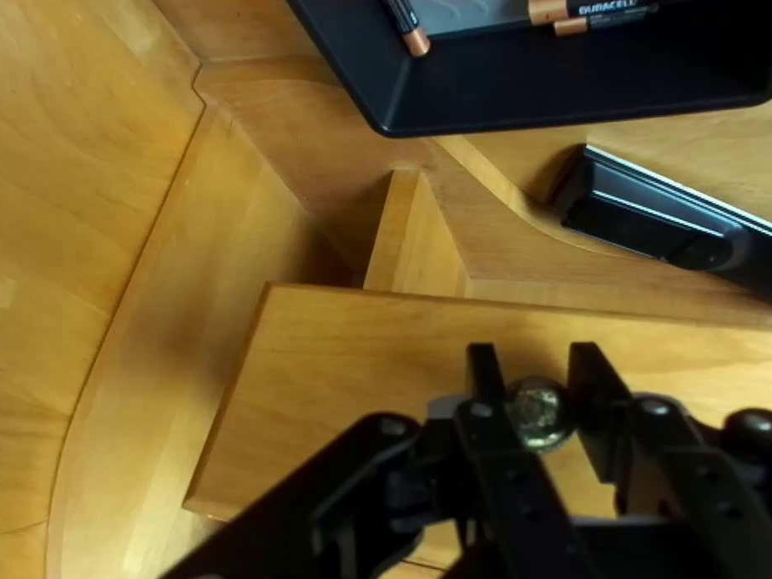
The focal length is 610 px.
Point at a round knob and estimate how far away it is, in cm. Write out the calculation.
Location: (537, 415)
Endpoints: (529, 377), (548, 451)
Apparent size = sqrt((548 - 529)^2 + (451 - 377)^2) = 76 px
Physical size ≈ 2.1 cm
Depth = focal length * physical size / apparent size = 610 * 2.1 / 76 = 16.9 cm
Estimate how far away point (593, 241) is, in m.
0.39
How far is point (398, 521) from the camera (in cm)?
12.1
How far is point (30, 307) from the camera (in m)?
0.26
